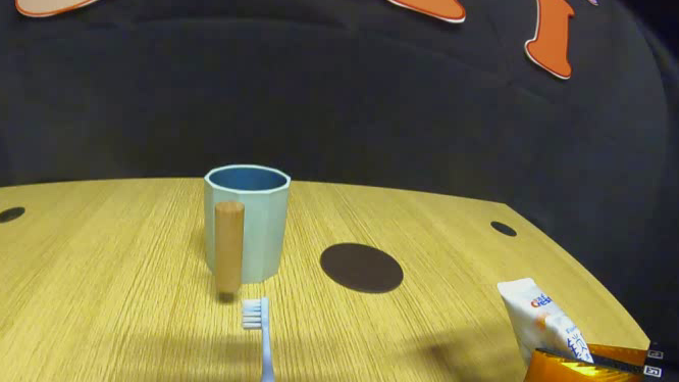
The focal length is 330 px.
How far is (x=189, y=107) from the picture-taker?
468 mm

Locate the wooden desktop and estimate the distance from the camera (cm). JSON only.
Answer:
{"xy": [49, 341], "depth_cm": 15.6}

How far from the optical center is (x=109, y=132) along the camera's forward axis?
0.45 meters

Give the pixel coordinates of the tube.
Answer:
(543, 321)

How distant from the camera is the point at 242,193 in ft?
0.84

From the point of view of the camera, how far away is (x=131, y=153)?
1.565 ft

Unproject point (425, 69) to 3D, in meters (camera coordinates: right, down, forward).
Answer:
(0.167, -0.253, 0.547)

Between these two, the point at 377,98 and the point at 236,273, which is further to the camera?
the point at 377,98

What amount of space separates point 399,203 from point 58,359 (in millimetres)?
546

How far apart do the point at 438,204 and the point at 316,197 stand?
0.25 m

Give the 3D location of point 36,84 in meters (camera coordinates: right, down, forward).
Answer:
(-0.484, -0.265, 0.360)

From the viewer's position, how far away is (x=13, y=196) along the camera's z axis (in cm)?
37.8

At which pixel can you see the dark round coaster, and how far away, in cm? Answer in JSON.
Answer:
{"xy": [361, 266], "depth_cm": 36.5}

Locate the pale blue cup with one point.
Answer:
(250,222)

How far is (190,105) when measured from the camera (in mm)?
467

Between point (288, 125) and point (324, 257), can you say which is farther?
point (288, 125)

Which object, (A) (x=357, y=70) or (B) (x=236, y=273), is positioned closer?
(B) (x=236, y=273)

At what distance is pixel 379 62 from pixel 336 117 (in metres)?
0.13

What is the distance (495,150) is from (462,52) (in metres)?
0.23

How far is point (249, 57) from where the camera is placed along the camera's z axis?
17.95 inches

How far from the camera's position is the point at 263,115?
0.51m
